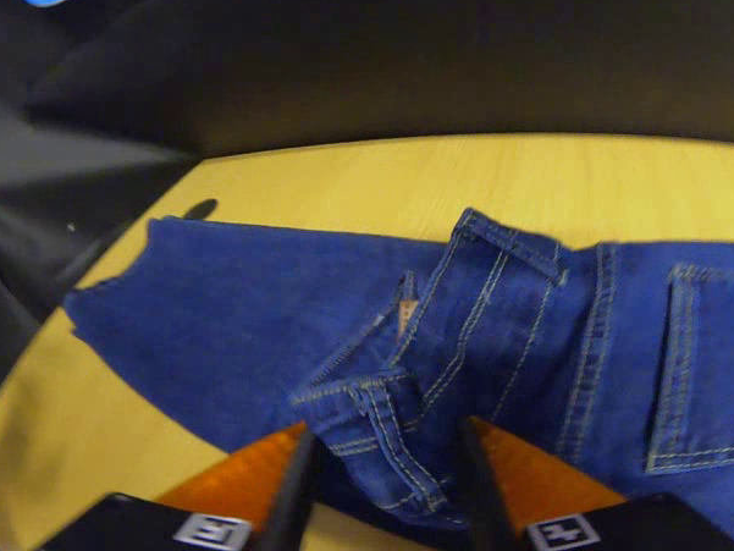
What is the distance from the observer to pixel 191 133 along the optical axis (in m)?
0.466

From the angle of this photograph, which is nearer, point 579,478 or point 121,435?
point 579,478

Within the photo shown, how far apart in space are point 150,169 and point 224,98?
27.2 centimetres

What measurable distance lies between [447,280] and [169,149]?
20.21 inches

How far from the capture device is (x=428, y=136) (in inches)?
15.14

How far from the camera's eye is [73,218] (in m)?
0.617

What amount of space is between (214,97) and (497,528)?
47.8 cm

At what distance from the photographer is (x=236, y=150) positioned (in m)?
0.493

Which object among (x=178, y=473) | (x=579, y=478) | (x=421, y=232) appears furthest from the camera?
(x=421, y=232)

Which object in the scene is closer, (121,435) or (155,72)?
(121,435)

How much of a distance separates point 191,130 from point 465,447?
0.518 metres

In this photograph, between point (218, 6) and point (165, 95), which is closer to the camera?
point (218, 6)

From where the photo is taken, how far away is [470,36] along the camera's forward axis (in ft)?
0.799

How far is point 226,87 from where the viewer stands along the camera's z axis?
363mm

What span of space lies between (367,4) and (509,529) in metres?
0.351

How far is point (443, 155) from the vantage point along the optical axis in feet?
1.158

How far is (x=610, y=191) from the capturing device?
0.255 m

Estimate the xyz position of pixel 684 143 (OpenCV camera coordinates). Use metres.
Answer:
(0.296, -0.136, 0.255)

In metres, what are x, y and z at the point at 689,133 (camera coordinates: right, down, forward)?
(0.295, -0.143, 0.244)

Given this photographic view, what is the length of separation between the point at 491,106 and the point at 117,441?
1.492 ft

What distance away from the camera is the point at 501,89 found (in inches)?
11.37

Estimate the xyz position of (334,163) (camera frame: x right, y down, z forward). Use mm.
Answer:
(-37, -138, 409)

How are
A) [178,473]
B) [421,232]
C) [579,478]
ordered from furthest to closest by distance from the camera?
[421,232]
[178,473]
[579,478]
